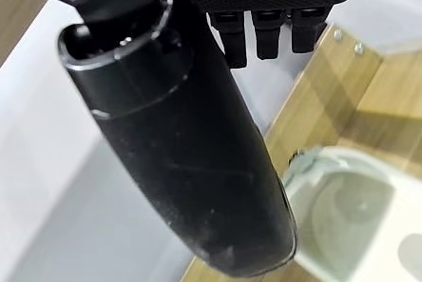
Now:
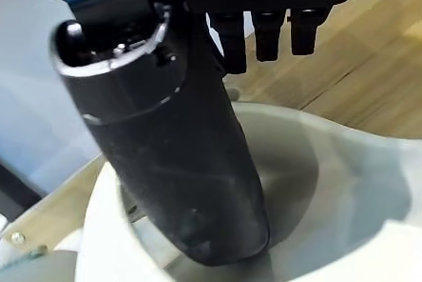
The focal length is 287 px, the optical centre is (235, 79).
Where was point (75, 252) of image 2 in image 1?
out of view
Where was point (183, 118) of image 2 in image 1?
on the gripper
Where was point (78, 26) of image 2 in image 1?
on the gripper
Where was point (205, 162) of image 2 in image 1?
on the gripper
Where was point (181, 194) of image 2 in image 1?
on the gripper
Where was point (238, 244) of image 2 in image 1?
on the gripper
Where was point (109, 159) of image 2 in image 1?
on the gripper
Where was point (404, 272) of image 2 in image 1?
out of view
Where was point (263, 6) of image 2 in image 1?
on the gripper
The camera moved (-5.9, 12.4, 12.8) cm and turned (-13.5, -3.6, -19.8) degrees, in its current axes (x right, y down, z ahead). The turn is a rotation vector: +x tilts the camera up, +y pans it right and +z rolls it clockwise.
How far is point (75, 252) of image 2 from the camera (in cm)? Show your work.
In image 1: out of view, so can't triangulate
Estimated depth: about 23.2 cm
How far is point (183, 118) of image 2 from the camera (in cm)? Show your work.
In image 1: it moves with the camera, so can't triangulate
Estimated depth: about 6.2 cm
